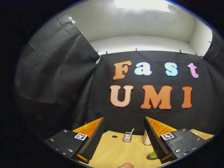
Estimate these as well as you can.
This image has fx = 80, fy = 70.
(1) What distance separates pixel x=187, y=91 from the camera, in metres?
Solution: 0.57 m
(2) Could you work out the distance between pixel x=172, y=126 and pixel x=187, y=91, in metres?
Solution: 0.51 m
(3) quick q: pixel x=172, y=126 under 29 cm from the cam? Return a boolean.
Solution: False
